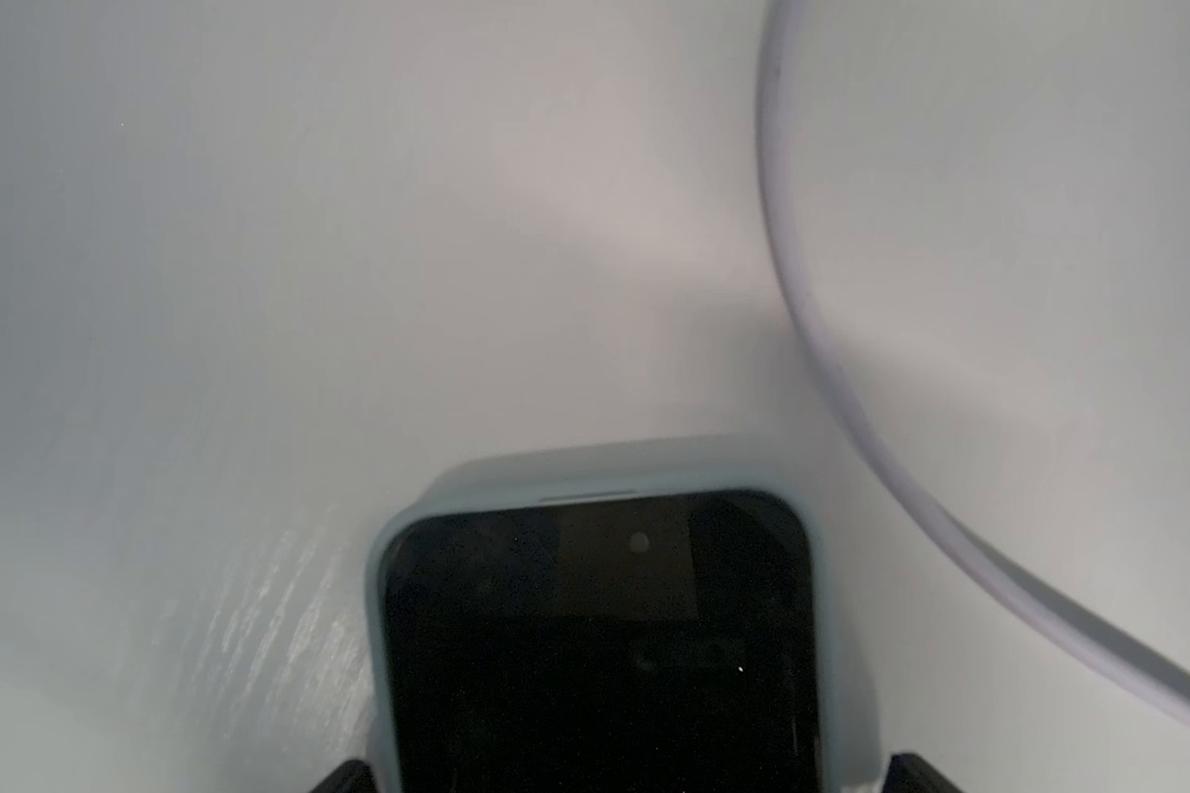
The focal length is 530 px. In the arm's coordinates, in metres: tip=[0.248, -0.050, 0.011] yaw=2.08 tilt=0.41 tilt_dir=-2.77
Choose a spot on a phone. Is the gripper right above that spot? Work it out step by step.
Phone: pixel (596, 632)
Where the gripper would land: (630, 764)
Gap right in the picture ≈ -0.006 m
Gap up in the picture ≈ 0.024 m
Picture right, in the arm's axes = (cos(yaw), sin(yaw)) = (cos(2.08), sin(2.08)) = (-0.487, 0.873)
Picture up, in the arm's axes = (-sin(yaw), cos(yaw)) = (-0.873, -0.487)
Move = gap right * picture right + gap up * picture up = -0.006 * (-0.487, 0.873) + 0.024 * (-0.873, -0.487) = (-0.018, -0.017) m
New position = tip + move = (0.248, -0.050) + (-0.018, -0.017) = (0.230, -0.067) m
Distance to move = sqrt((-0.018)^2 + (-0.017)^2) = 0.025 m
Lined up (within 0.02 m)? 0.025 >= 0.02, so no
